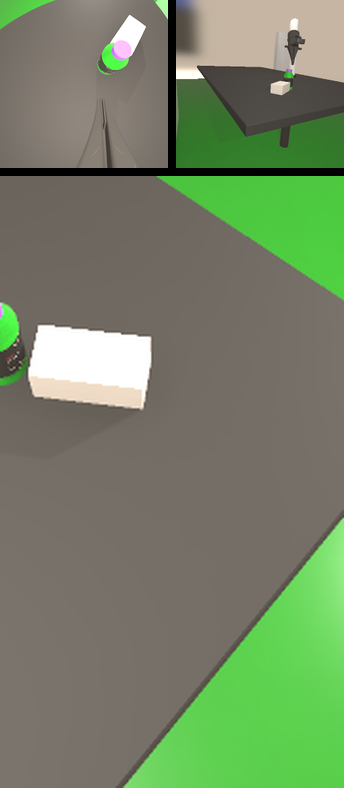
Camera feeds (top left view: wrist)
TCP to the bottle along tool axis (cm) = 6.6
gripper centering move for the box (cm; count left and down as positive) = [-7.9, -7.4]
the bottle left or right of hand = right
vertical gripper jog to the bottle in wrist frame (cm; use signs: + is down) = -3.4
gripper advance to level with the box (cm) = 15.7
